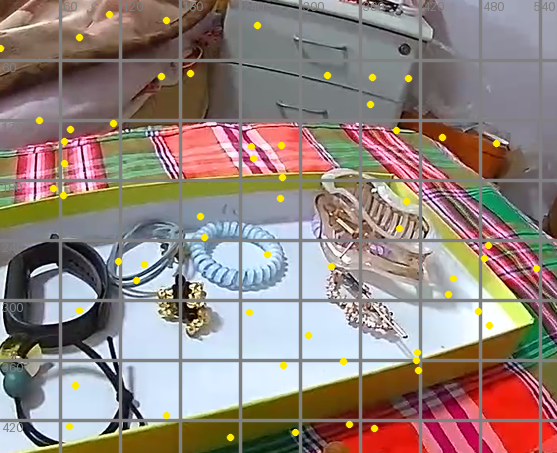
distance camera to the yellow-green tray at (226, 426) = 15.9 centimeters
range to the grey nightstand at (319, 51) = 89.6 centimeters
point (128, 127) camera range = 74.4 centimeters
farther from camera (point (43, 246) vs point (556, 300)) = point (556, 300)
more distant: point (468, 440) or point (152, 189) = point (152, 189)
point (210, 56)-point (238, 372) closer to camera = point (238, 372)
